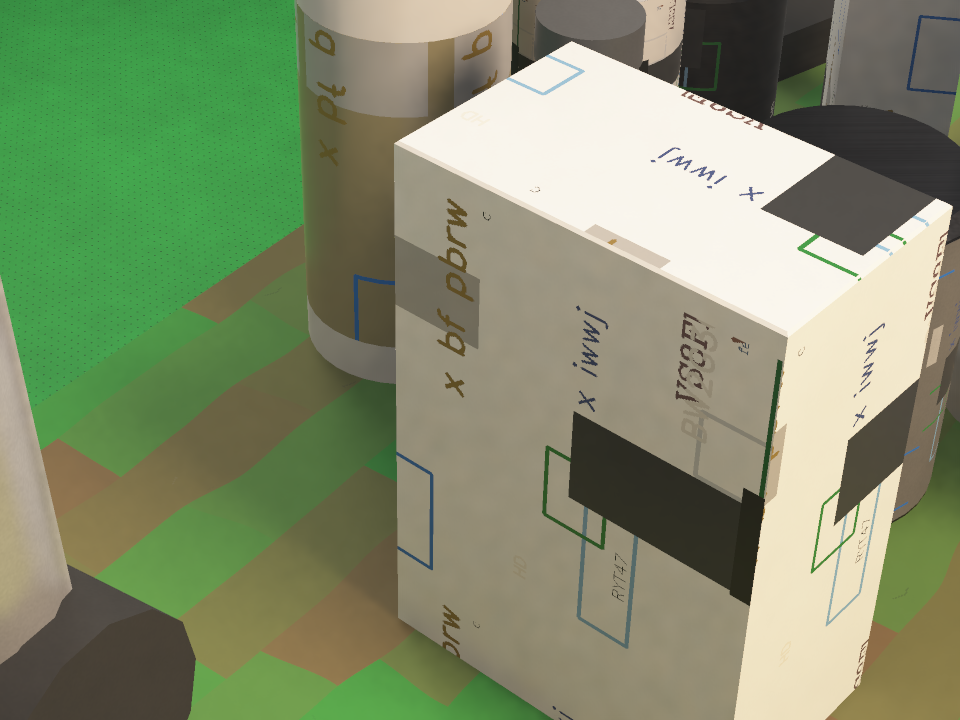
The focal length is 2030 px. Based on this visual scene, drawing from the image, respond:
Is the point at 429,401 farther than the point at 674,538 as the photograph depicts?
Yes

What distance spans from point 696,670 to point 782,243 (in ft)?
0.370

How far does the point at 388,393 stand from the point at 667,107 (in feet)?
0.638

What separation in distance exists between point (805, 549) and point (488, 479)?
0.274 ft

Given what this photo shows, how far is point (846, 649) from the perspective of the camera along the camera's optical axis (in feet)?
1.760

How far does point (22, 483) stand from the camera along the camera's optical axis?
0.375m

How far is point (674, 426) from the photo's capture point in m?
0.458

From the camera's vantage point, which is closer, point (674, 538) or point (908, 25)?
point (674, 538)

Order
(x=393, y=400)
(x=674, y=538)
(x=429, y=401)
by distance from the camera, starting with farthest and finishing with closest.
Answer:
(x=393, y=400), (x=429, y=401), (x=674, y=538)

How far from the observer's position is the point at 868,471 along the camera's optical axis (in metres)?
0.492

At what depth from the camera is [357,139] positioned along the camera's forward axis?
0.605 m

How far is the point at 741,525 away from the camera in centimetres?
45.8

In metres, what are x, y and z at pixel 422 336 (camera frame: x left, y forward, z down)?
(0.014, 0.506, -0.006)

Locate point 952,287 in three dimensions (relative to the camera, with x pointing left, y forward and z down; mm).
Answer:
(-130, 557, -20)

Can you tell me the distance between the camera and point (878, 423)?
48.3 centimetres

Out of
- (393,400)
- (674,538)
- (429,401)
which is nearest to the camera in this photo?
(674,538)

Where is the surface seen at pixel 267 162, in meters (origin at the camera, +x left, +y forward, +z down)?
(0.213, 2.029, -0.198)

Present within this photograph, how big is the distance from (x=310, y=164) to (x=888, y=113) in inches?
6.93

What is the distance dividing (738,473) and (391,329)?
216 millimetres

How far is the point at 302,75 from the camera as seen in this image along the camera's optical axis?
61.2cm

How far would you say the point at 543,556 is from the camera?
514 mm

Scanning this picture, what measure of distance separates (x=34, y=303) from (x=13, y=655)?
1.481 meters

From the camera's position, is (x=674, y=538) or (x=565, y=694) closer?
(x=674, y=538)
